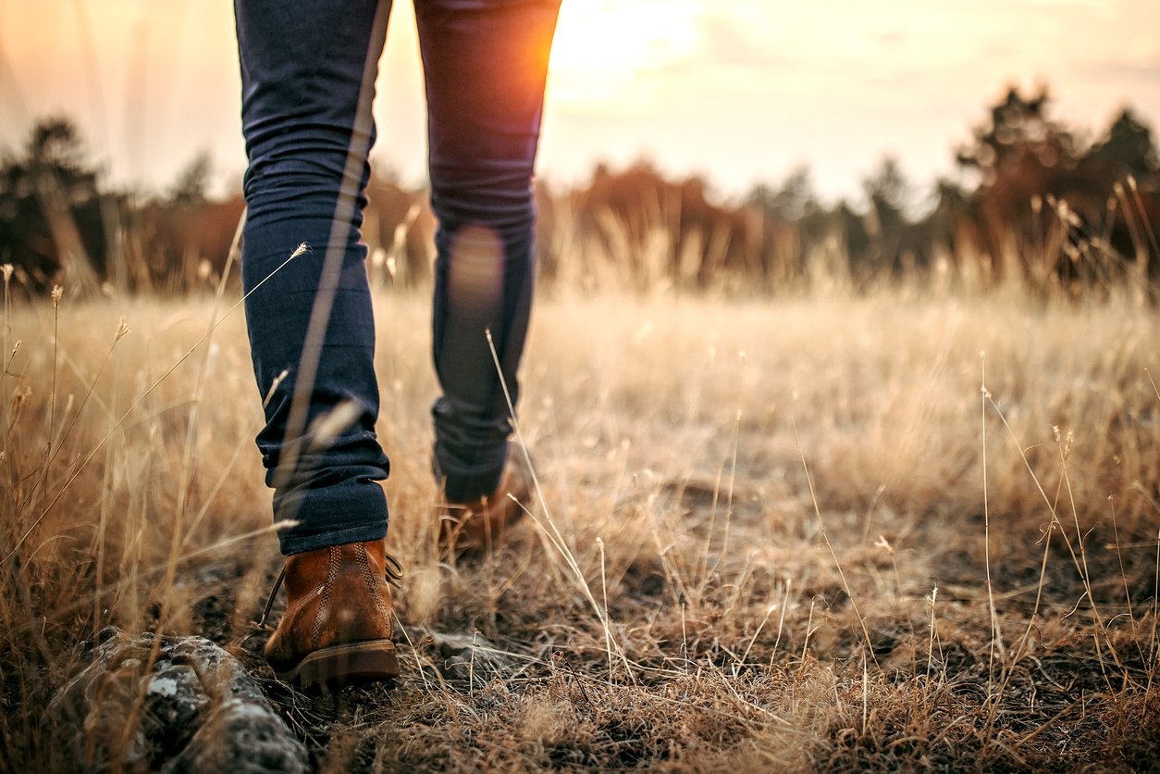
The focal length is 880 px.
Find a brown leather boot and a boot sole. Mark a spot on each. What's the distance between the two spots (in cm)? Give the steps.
Brown leather boot: at (336, 617), depth ≈ 66.0 cm
Boot sole: at (346, 665), depth ≈ 66.0 cm
Gap across the image ≈ 3.7 cm
Depth gap = 66.0 - 66.0 = 0.0 cm
Distance = √(gap across the image² + depth gap²) = √(3.7² + 0.0²) = 3.7 cm
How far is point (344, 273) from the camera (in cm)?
68.8
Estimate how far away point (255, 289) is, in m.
0.67
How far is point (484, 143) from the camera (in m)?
0.80
